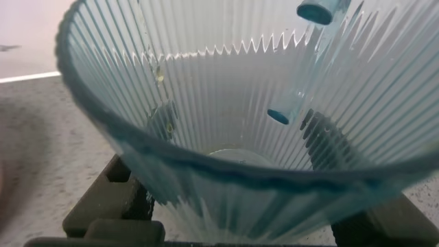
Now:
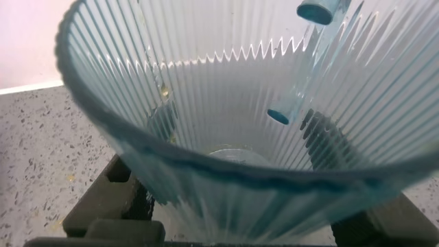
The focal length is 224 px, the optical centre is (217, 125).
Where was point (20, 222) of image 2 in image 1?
[70, 176]
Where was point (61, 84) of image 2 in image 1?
hidden
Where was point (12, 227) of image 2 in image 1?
[65, 179]
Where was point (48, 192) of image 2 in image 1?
[88, 155]
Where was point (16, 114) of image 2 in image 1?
[57, 94]
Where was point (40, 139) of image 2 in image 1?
[78, 114]
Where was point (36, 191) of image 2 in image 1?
[79, 154]
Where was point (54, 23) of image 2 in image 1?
hidden
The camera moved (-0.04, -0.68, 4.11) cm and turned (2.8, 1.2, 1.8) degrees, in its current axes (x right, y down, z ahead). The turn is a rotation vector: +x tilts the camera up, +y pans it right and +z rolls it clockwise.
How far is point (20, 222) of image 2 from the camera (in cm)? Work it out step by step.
Match in image 1: (70, 176)
Lens distortion: small
Corrected for the turn = (70, 176) rotated by (-2.8, -1.2, -1.8) degrees = (63, 193)
Shift in x = 63 − 20 = 43 px
Pixels from centre = 63 − 217 = -154 px
Depth = (focal length × move right − pixels from centre × move ahead) / shift = (224 × (-0.04) − (-154) × 4.11) / 43 = (-8.96 − (-632.94)) / 43 = 623.98 / 43 = 14.5 cm
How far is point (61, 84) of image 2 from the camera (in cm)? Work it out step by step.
Match in image 1: hidden, so can't triangulate
Estimated depth ≈ 21.8 cm
